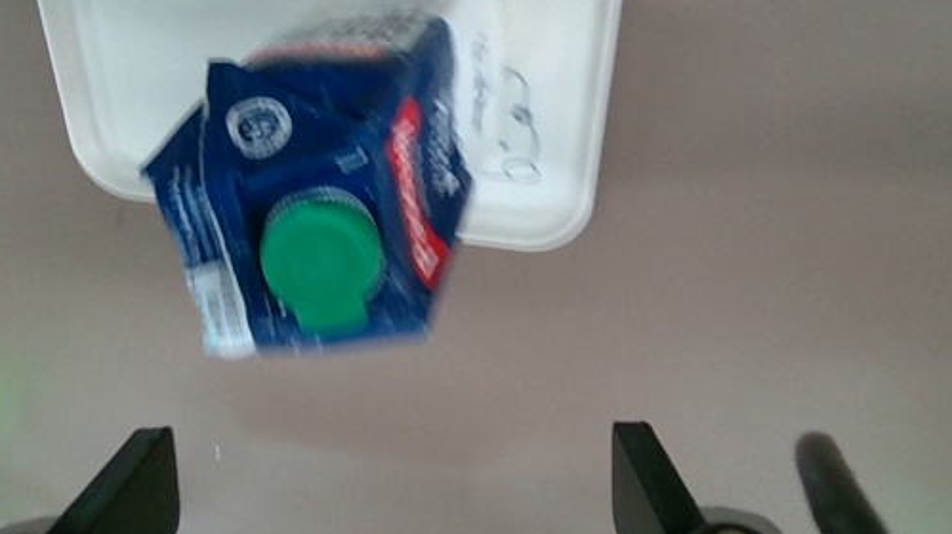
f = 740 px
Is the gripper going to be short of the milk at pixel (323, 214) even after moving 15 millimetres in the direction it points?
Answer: Yep
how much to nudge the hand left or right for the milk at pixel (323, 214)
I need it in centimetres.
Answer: Best guess: 2 centimetres to the left.
